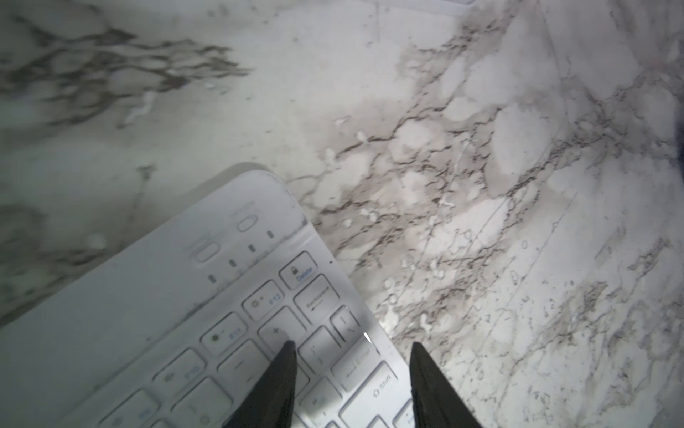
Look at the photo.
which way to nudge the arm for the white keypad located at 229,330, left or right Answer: left
